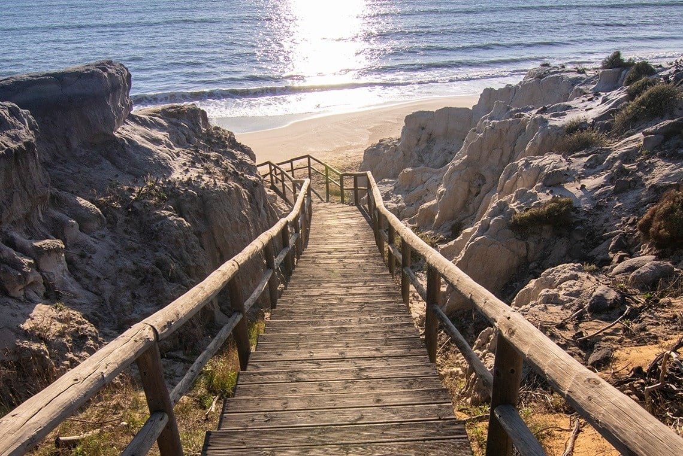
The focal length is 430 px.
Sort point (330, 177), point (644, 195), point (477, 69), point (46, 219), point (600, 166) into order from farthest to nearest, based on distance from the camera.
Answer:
point (477, 69)
point (330, 177)
point (600, 166)
point (644, 195)
point (46, 219)

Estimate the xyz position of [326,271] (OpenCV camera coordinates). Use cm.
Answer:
(-25, 73, 716)

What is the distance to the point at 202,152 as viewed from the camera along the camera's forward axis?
890 centimetres

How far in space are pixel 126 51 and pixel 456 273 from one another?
47177 millimetres

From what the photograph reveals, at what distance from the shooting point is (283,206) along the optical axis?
12.2 meters

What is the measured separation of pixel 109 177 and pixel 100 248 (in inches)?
56.8

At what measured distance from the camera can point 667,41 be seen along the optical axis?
138 ft

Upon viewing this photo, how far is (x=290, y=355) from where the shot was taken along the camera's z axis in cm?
393

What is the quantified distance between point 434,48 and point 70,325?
4562 centimetres

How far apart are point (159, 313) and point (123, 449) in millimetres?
1899

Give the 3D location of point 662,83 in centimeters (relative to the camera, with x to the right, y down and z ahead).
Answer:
(690, -310, 915)

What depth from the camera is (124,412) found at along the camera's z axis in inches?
160

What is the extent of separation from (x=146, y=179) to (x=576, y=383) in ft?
22.7

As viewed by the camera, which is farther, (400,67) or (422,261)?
(400,67)

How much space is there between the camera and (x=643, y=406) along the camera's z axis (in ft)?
10.8

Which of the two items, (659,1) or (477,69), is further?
(659,1)

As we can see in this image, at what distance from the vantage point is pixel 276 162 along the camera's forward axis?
2069cm

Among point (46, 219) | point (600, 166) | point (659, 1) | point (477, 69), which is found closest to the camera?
point (46, 219)

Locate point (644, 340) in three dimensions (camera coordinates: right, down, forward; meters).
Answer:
(3.02, 1.12, 4.25)

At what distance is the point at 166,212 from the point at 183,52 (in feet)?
131

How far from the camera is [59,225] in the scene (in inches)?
218

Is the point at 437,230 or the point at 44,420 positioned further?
the point at 437,230

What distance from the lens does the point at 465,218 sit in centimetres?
1145
